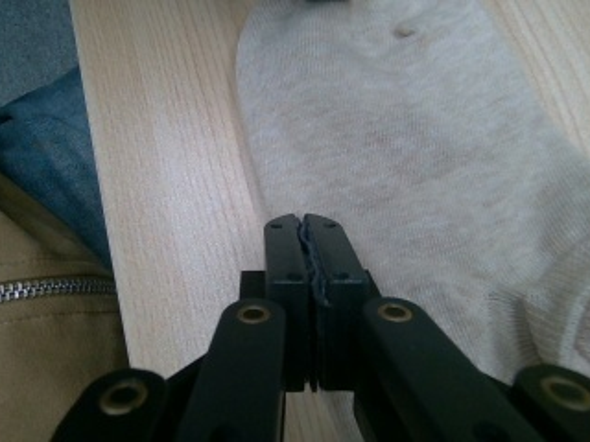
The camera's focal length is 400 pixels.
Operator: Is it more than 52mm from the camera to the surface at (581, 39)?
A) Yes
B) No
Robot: A
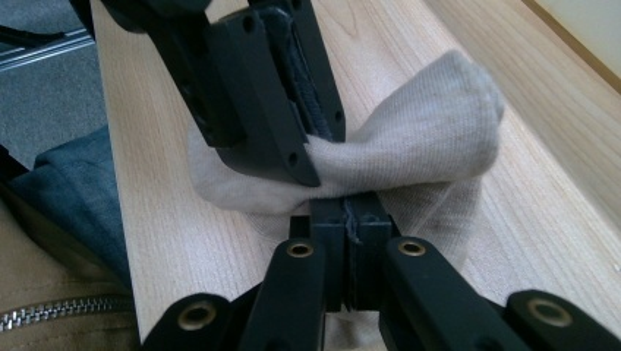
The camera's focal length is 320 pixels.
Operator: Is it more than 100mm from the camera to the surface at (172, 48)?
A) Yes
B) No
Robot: B
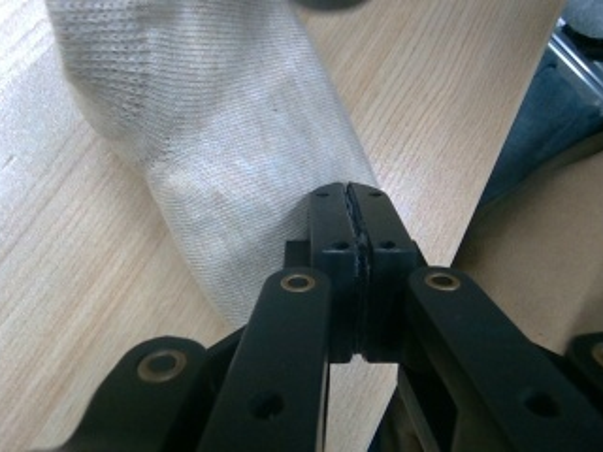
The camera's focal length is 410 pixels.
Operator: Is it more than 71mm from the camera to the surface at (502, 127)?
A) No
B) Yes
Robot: B
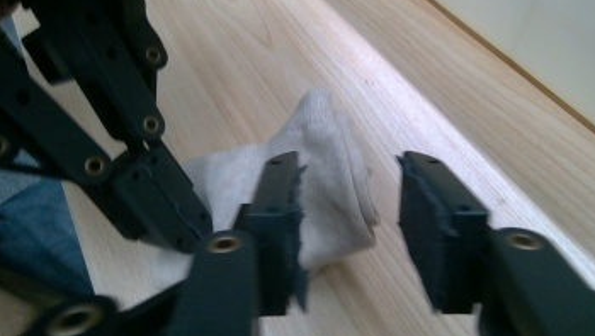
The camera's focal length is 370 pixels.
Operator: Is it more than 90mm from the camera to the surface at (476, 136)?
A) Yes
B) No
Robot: A
